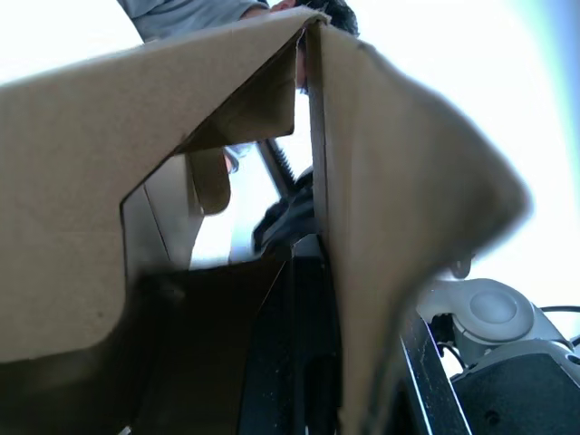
Please identify which of the surface at (443, 338) and the surface at (236, 47) is nearest the camera. surface at (236, 47)
Say which is more distant from the camera: the surface at (279, 356) or the surface at (523, 347). surface at (523, 347)
depth from camera for the surface at (555, 364)
Give it in centimetres. Number only. 24.4
Verify: the surface at (478, 359) has smaller depth from the camera than the surface at (86, 242). True or false? False.
How long would a straight line from the surface at (523, 347) to the surface at (86, 242) be (centimetres)? Number only. 30.6
distance from the surface at (279, 356) to the surface at (236, 47) (centimetres)? Number only. 5.1
